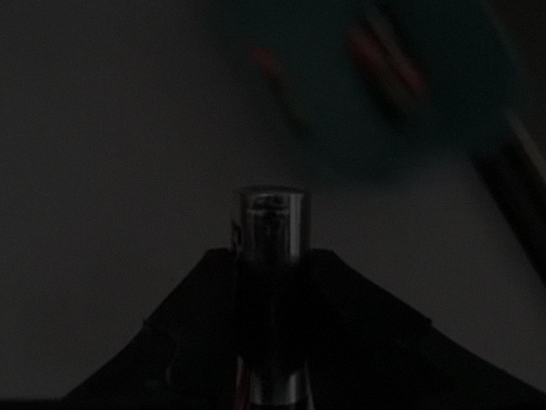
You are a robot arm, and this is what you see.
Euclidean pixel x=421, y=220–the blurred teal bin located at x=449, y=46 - 0.09 m
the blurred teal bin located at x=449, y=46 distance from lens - 0.29 m
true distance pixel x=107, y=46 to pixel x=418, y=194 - 0.17 m
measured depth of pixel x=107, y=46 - 0.28 m
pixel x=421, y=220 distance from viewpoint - 0.31 m
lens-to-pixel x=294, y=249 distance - 0.09 m
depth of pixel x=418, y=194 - 0.31 m
